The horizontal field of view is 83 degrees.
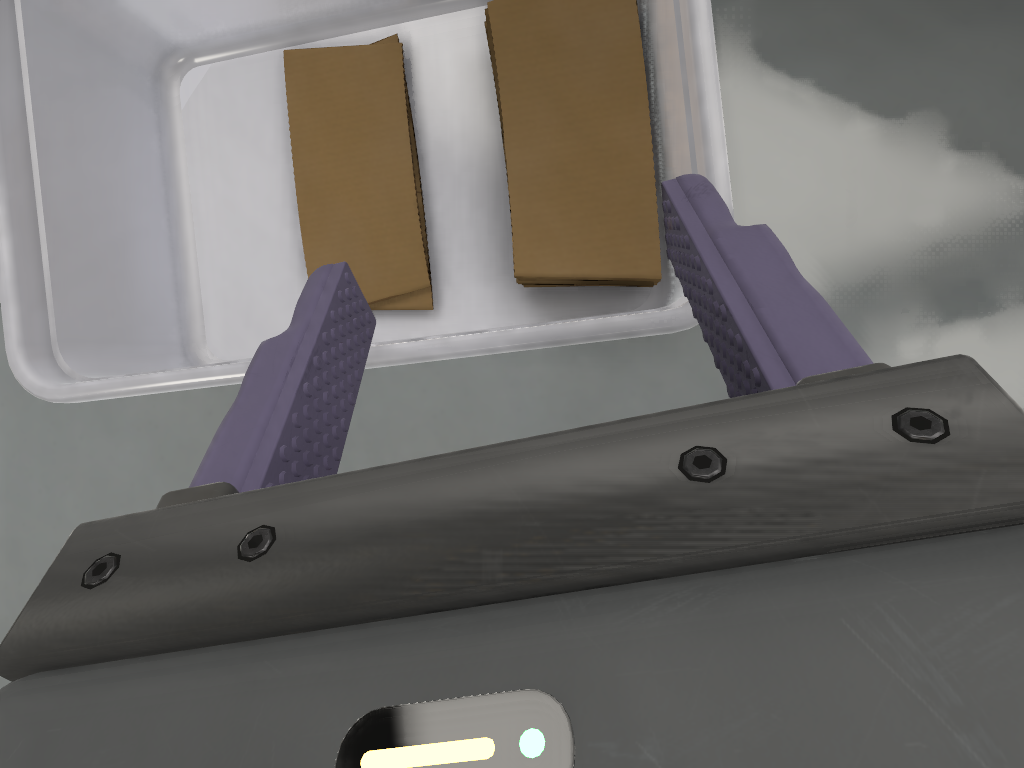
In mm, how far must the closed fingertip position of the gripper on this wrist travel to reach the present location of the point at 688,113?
86

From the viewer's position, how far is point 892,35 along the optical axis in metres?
0.24

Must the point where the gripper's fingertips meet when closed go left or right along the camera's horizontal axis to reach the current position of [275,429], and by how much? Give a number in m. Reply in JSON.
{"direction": "left", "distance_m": 0.041}

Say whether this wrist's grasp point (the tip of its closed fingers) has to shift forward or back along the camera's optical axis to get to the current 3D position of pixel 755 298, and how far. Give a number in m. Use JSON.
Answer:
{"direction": "back", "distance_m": 0.053}

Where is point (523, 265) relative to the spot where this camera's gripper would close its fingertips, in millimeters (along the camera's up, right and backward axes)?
(16, 6, -89)

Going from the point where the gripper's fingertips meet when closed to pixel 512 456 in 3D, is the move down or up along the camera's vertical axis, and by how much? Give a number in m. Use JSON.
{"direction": "down", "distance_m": 0.041}

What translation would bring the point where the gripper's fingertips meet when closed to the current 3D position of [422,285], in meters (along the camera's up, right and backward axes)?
(0.013, -0.040, -0.119)

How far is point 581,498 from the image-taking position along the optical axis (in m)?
0.06

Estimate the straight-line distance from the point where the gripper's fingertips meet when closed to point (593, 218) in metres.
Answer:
0.10

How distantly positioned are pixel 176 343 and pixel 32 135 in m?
0.10

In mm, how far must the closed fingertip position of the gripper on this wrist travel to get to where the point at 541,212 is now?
96

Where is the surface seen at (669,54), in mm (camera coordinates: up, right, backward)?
(114, 55, -202)

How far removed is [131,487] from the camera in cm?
30.2

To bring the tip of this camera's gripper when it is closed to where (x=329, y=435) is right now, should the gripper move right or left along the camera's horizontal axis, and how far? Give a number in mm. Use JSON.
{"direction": "left", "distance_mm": 36}

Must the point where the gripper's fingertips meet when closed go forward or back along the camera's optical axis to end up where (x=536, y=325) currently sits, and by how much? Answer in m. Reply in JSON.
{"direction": "forward", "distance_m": 0.045}

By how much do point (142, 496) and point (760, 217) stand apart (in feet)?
1.08

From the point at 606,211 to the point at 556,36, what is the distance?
0.242ft

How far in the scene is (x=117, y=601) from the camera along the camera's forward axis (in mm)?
66

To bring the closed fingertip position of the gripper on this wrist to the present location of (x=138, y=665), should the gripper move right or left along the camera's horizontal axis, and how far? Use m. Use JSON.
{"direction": "left", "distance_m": 0.037}

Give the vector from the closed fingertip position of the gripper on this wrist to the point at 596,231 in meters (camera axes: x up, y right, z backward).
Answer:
(0.028, 0.035, -0.084)
